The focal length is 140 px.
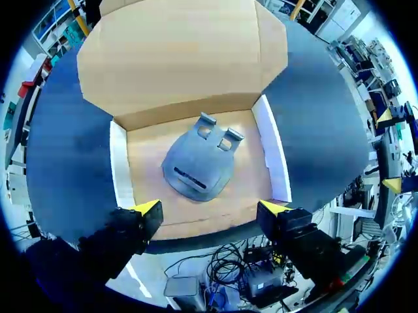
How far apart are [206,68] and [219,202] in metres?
0.159

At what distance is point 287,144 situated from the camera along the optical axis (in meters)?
0.190

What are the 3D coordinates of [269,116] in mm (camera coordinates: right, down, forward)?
(71, -44, 150)

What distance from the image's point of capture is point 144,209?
82 mm

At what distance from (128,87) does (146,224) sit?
0.443 ft

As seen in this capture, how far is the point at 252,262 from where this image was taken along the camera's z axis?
2.345 ft

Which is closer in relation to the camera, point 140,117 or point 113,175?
point 113,175

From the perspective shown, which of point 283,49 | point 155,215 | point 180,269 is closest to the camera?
point 155,215

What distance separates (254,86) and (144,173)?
0.578ft

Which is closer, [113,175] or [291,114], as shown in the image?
[113,175]

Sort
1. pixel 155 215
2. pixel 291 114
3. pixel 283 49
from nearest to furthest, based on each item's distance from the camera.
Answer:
1. pixel 155 215
2. pixel 283 49
3. pixel 291 114

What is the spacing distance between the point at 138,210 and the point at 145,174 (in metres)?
0.094

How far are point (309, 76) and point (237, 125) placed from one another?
0.251 meters

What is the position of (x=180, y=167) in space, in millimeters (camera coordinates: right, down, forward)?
(-33, 16, 151)

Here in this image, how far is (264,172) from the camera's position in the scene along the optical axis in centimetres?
17.7

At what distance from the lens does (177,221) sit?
0.158m

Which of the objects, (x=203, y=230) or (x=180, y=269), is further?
(x=180, y=269)

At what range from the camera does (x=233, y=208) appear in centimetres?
16.7

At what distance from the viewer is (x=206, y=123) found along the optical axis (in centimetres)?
16.1

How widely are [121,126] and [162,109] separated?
67 mm

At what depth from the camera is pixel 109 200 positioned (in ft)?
0.508

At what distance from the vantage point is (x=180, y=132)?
6.99 inches

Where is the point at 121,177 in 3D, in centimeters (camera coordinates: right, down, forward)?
(-10.8, 3.0, 14.2)
